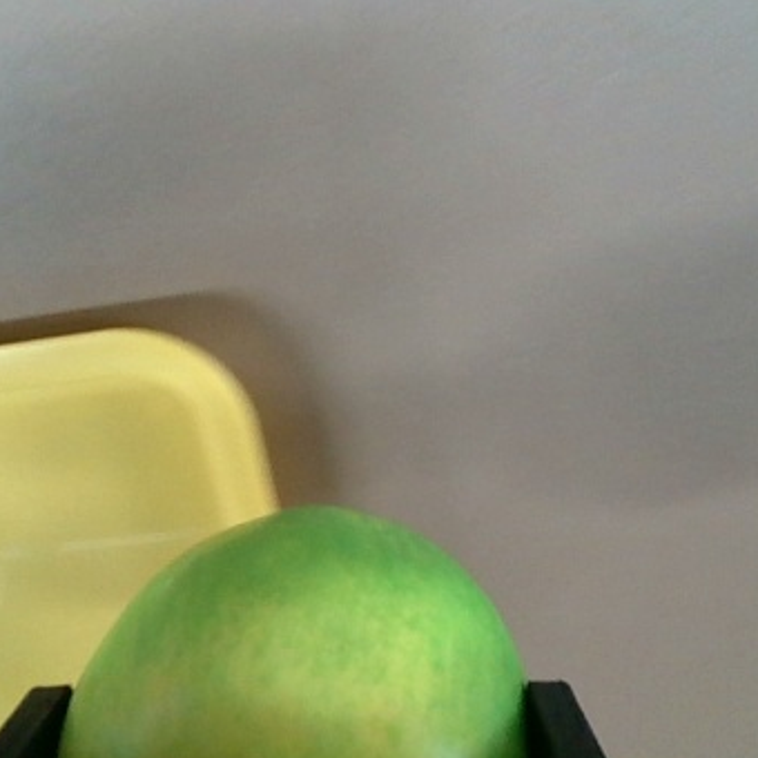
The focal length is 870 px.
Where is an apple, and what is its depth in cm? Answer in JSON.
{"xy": [295, 741], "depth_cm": 11.6}
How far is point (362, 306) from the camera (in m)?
0.27
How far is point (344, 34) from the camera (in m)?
0.24
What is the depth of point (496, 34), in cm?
23.5
